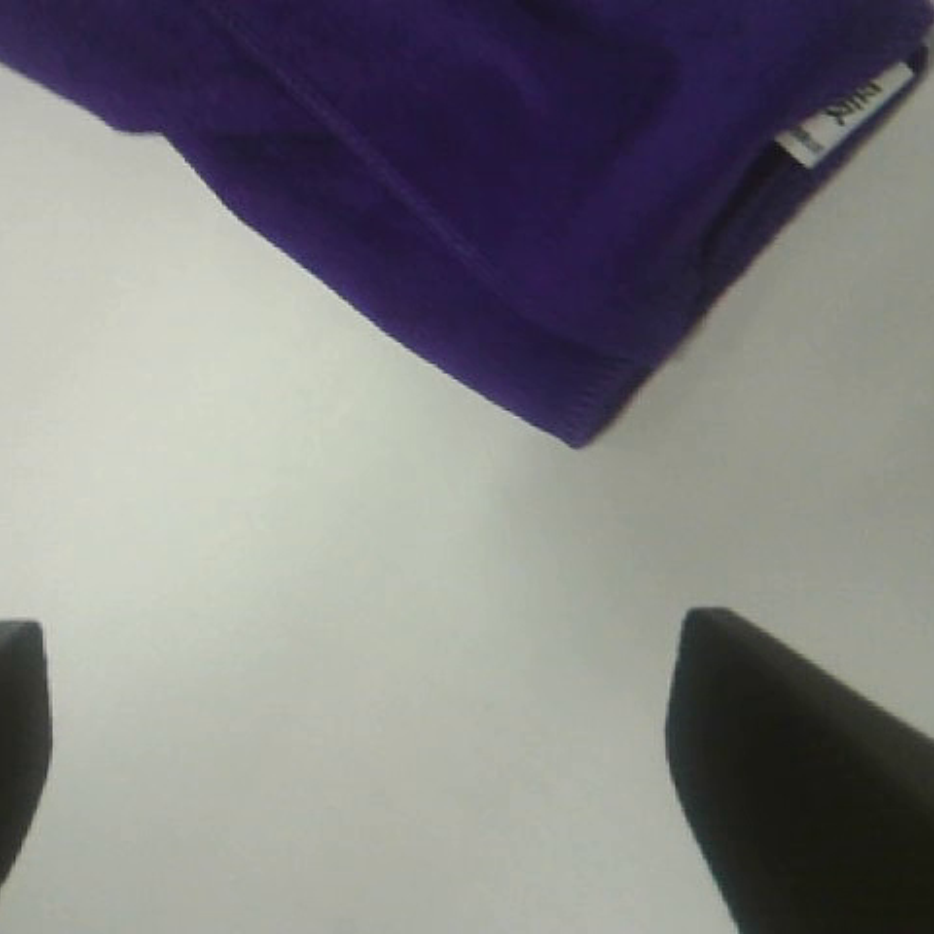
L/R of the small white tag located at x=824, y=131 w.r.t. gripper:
Right.
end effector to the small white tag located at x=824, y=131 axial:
0.106 meters.
